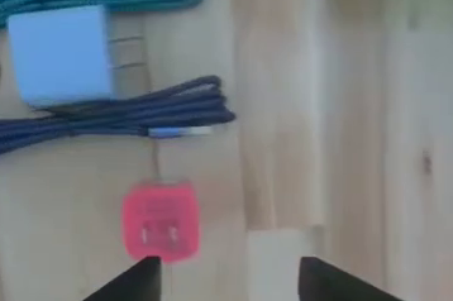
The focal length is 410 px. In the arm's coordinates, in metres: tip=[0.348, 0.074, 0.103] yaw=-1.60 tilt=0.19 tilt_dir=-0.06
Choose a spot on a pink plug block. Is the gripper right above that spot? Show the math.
Pink plug block: at (160, 219)
Spot straight below the gripper: (210, 198)
Offset right in the image ~ -0.025 m
Offset up in the image ~ -0.004 m
Image right, in the arm's axes = (cos(yaw), sin(yaw)) = (cos(-1.60), sin(-1.60)) = (-0.029, -1.000)
Image up, in the arm's axes = (-sin(yaw), cos(yaw)) = (1.000, -0.029)
Move = offset right * image right + offset up * image up = -0.025 * (-0.029, -1.000) + (-0.004) * (1.000, -0.029) = (-0.003, 0.025) m
Target = tip + move = (0.348, 0.074) + (-0.003, 0.025) = (0.345, 0.099) m
Length of the move = sqrt((-0.003)**2 + 0.025**2) = 0.025 m
Lined up (within 0.02 m)? 0.025 >= 0.02, so no
